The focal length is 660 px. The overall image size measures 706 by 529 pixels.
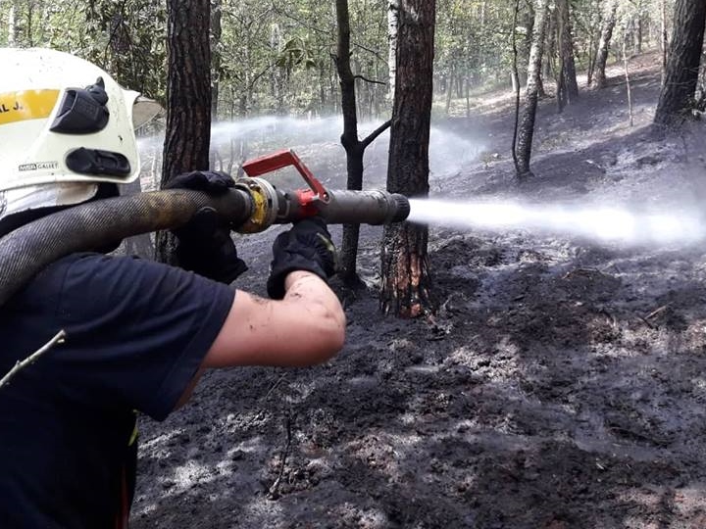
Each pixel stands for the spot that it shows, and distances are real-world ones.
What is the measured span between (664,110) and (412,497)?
8.75 m

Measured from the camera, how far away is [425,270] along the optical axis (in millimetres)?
6357

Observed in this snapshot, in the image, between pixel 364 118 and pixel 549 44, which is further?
pixel 364 118

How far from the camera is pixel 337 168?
21.5m

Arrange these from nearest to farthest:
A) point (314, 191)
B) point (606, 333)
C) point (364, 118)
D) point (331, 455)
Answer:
point (314, 191)
point (331, 455)
point (606, 333)
point (364, 118)

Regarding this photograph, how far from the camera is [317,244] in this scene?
2120 millimetres

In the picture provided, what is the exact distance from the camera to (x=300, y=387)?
17.5 feet

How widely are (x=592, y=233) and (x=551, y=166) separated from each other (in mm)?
4135

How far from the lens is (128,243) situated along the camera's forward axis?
36.5 feet

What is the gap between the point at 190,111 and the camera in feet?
16.3

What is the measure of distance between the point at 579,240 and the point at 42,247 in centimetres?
695

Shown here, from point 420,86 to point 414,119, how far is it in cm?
30

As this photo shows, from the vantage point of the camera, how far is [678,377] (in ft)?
15.8

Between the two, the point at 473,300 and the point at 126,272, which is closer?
the point at 126,272

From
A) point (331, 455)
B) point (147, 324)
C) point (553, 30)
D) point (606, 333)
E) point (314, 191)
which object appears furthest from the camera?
point (553, 30)

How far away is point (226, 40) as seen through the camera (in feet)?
65.2

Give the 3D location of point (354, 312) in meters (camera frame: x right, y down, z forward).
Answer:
(0.01, 0.49, 6.66)

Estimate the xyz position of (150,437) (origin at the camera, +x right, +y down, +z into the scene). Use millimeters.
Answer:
(-1587, 1356, 5078)

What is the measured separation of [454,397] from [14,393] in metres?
3.91

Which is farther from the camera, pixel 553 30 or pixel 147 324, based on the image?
pixel 553 30

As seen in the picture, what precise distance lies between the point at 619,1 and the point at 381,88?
14.9 meters

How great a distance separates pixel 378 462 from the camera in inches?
168

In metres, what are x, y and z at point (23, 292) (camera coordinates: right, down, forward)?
(-0.71, 0.06, 1.39)
